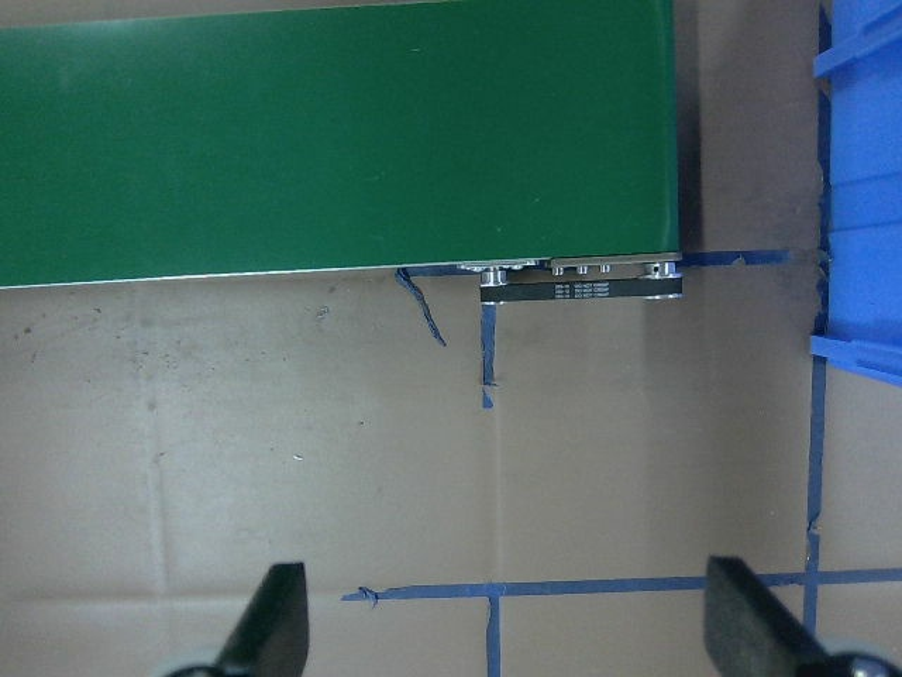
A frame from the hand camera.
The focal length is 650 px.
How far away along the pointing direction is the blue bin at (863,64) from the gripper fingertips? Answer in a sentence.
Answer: The forward distance from the fingertips along the gripper's pointing direction to the blue bin at (863,64) is 25.7 cm.
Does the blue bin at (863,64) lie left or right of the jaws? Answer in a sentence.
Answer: With the gripper as reference, the blue bin at (863,64) sits to the right.
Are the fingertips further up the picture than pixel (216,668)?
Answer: Yes.
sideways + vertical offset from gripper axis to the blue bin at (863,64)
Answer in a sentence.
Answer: To center the blue bin at (863,64) on the tool axis, the gripper moves 23.9 cm to the right and 20.4 cm up.
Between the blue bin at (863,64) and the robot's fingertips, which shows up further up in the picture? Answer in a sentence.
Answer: In the picture, the blue bin at (863,64) appears further up.
